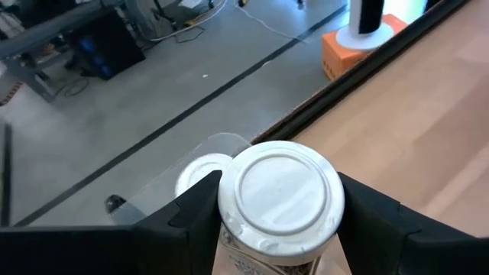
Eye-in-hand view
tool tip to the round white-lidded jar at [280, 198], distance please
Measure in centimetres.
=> I estimate 2.5 cm.
